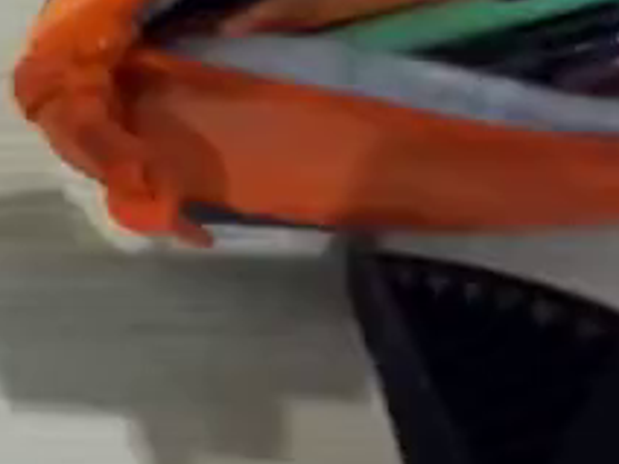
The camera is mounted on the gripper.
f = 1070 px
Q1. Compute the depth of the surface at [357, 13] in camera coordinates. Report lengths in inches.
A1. roughly 9.7 in

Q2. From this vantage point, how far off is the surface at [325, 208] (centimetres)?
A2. roughly 23.9 cm

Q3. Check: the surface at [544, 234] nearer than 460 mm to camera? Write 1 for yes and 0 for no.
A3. 1

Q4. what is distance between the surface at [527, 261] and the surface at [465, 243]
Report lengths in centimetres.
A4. roughly 1.5 cm

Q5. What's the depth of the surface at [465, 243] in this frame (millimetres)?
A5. roughly 283 mm

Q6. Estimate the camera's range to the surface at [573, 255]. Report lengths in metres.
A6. roughly 0.282 m

